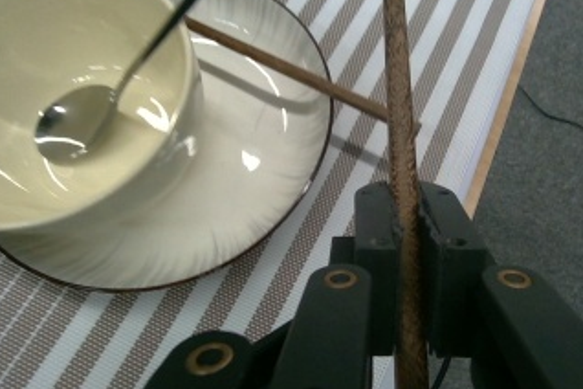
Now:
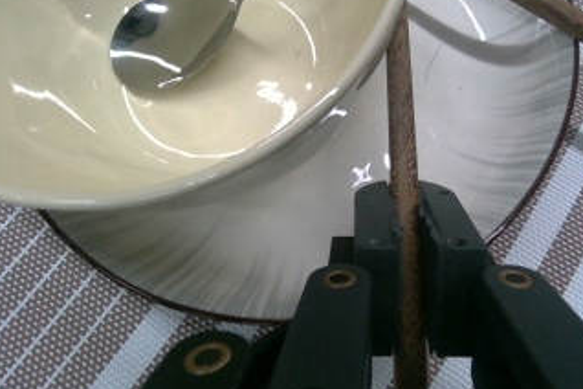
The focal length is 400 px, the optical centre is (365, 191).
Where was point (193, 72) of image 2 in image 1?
[94, 145]
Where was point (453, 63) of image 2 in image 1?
[273, 116]
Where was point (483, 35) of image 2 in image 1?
[290, 96]
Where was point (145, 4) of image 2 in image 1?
[55, 108]
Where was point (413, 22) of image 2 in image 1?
[245, 93]
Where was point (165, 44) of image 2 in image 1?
[72, 130]
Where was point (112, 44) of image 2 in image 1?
[35, 134]
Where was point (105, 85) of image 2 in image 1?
[33, 161]
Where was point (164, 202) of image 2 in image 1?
[70, 218]
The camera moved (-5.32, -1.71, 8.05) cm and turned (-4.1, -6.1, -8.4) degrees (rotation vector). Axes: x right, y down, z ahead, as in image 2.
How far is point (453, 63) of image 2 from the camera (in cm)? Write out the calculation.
In image 1: (273, 116)
Lens distortion: small
Corrected for the turn = (273, 116) rotated by (4.1, 6.1, 8.4) degrees = (330, 78)
Disparity in x = 330 - 453 = -123 px
Pixels from centre = 330 - 365 = -35 px
Depth = (focal length * move right - pixels from centre * move ahead) / disparity = (400 * (-5.32) - (-35) * 8.05) / (-123) = (-2128 - (-281.75)) / (-123) = -1846.25 / (-123) = 15.0 cm
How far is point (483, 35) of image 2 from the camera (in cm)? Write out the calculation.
In image 1: (290, 96)
Lens distortion: small
Corrected for the turn = (290, 96) rotated by (4.1, 6.1, 8.4) degrees = (349, 60)
Disparity in x = 349 - 483 = -134 px
Pixels from centre = 349 - 365 = -16 px
Depth = (focal length * move right - pixels from centre * move ahead) / disparity = (400 * (-5.32) - (-16) * 8.05) / (-134) = (-2128 - (-128.8)) / (-134) = -1999.2 / (-134) = 14.9 cm
